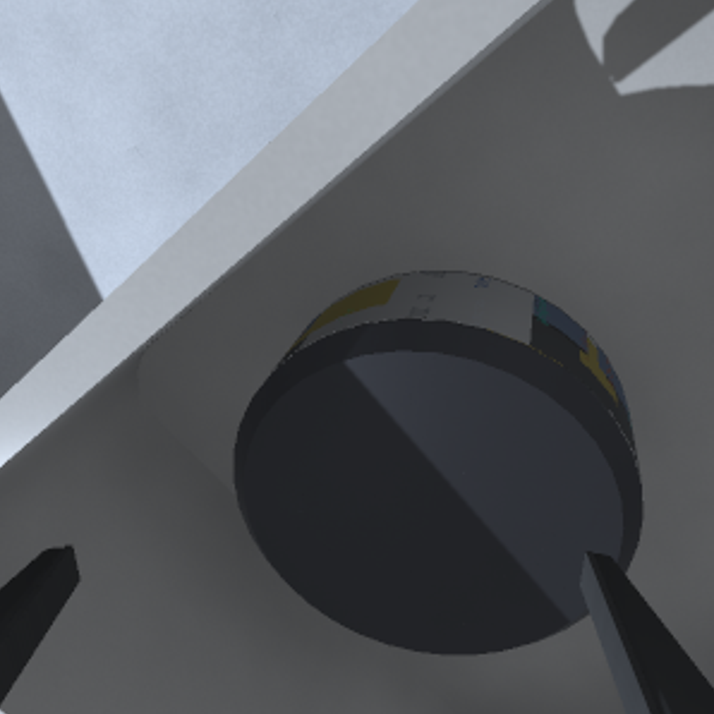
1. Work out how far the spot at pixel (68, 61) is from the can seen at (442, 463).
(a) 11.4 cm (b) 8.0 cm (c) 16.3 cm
(a)
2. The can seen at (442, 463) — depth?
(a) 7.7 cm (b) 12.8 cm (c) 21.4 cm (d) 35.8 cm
(b)
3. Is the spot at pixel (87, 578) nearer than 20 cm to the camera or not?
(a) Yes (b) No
(a)
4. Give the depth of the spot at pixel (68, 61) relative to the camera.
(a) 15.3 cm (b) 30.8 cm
(a)
